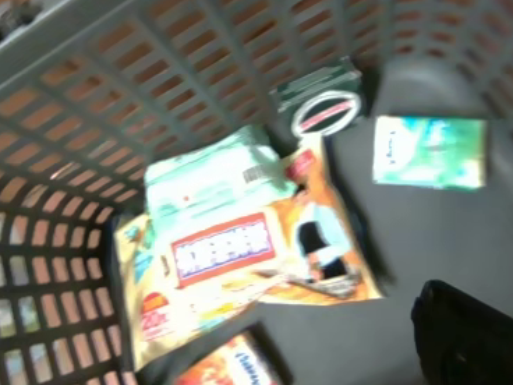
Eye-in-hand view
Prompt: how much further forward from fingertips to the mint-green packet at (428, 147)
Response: The mint-green packet at (428, 147): 9.4 inches.

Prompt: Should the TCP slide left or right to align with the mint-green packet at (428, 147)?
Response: Easy: right.

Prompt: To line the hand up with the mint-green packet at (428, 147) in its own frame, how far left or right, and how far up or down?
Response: It's 7.2 inches to the right and 3.1 inches down.

